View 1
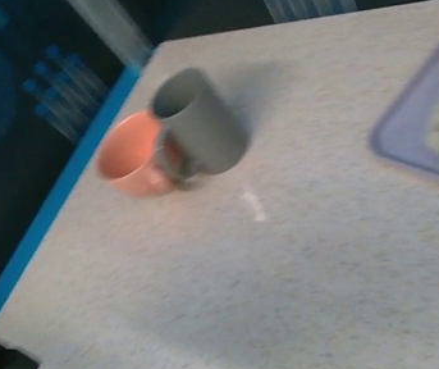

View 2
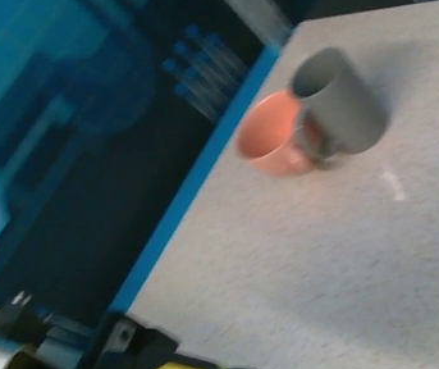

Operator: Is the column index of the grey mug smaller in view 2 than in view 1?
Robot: no
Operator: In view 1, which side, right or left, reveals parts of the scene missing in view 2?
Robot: right
